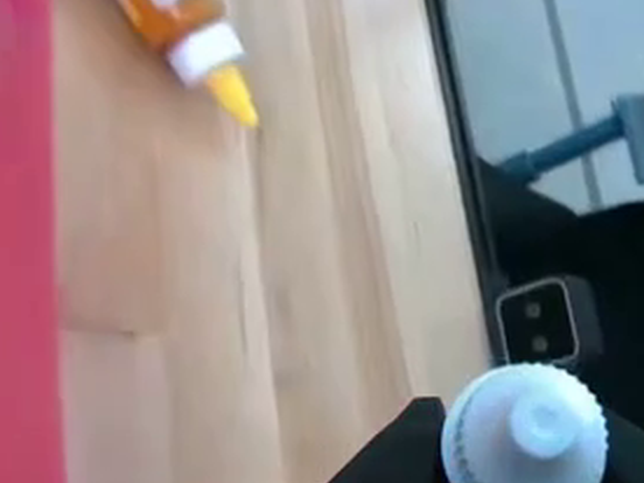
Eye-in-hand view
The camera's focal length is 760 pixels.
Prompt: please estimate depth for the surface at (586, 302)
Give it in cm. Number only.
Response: 37.0

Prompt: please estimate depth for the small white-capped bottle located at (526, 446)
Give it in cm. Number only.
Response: 7.3

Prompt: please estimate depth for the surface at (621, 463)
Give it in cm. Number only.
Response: 7.9

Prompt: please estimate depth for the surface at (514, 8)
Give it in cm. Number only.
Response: 226.5

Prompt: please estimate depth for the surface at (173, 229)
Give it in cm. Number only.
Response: 30.3

